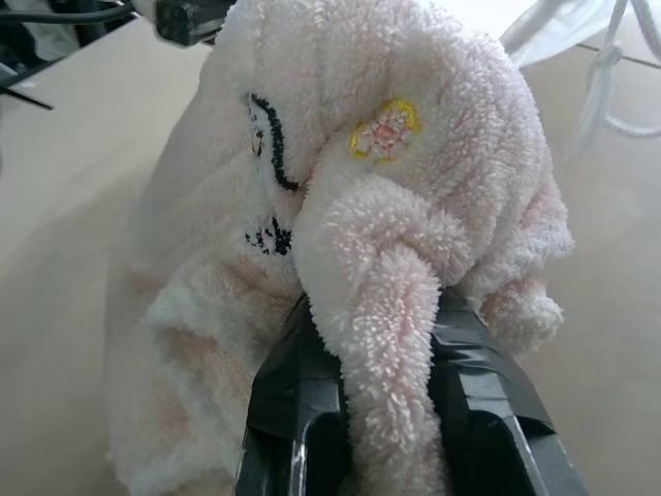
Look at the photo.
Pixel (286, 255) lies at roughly eight centimetres from the camera.
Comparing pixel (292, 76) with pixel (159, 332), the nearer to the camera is pixel (292, 76).
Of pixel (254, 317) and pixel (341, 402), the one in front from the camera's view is pixel (341, 402).
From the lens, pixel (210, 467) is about nine centimetres away.
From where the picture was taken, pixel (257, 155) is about eight centimetres away.
